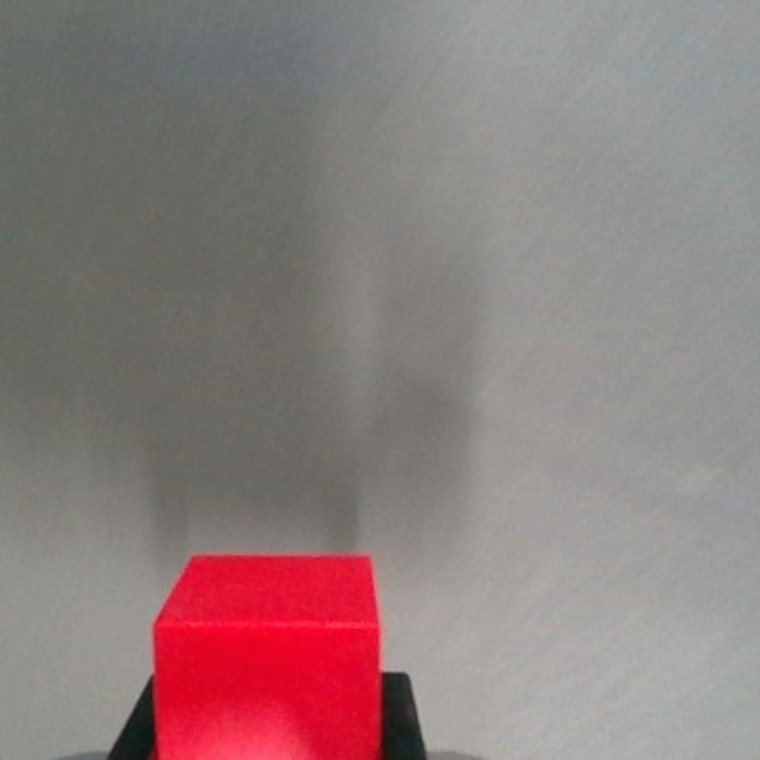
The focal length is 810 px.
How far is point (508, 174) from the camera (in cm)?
19.8
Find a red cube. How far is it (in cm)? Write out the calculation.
Position in the image: (270, 681)
Endpoints: (155, 693), (381, 693)
Apparent span = 381 - 155 = 226 px
Actual span: about 3.6 cm
Distance from the camera = focal length * actual span / apparent span = 810 * 3.6 / 226 = 12.9 cm
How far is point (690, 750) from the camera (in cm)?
21.5
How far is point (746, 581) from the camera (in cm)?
20.8
